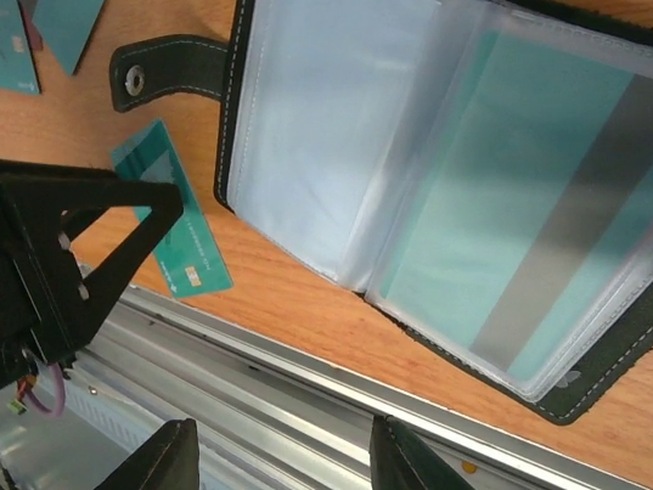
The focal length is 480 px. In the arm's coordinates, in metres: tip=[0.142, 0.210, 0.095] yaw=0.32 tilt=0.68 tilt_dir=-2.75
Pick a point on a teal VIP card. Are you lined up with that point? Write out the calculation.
Teal VIP card: pixel (189, 257)
Where the gripper would land if lowered straight down: (440, 293)
Offset right in the picture ≈ -0.131 m
Offset up in the picture ≈ -0.031 m, after correcting for the viewing angle (in raw pixels, the point is above the landing spot)
Picture right, in the arm's axes = (cos(yaw), sin(yaw)) = (cos(0.32), sin(0.32)) = (0.949, 0.315)
Picture up, in the arm's axes = (-sin(yaw), cos(yaw)) = (-0.315, 0.949)
Move = offset right × picture right + offset up × picture up = -0.131 × (0.949, 0.315) + (-0.031) × (-0.315, 0.949) = (-0.115, -0.071) m
Goal = tip + move = (0.142, 0.210) + (-0.115, -0.071) = (0.027, 0.139) m
Length of the move = √((-0.115)² + (-0.071)²) = 0.135 m
Lined up (within 0.02 m)? 0.135 ≥ 0.02, so no
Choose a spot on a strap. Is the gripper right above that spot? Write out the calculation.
Strap: pixel (153, 68)
Where the gripper would land if lowered straight down: (440, 293)
Offset right in the picture ≈ -0.105 m
Offset up in the picture ≈ 0.060 m
Picture right, in the arm's axes = (cos(yaw), sin(yaw)) = (cos(0.32), sin(0.32)) = (0.949, 0.315)
Picture up, in the arm's axes = (-sin(yaw), cos(yaw)) = (-0.315, 0.949)
Move = offset right × picture right + offset up × picture up = -0.105 × (0.949, 0.315) + 0.060 × (-0.315, 0.949) = (-0.119, 0.024) m
Goal = tip + move = (0.142, 0.210) + (-0.119, 0.024) = (0.023, 0.234) m
Length of the move = √((-0.119)² + 0.024²) = 0.121 m
Lined up (within 0.02 m)? 0.121 ≥ 0.02, so no
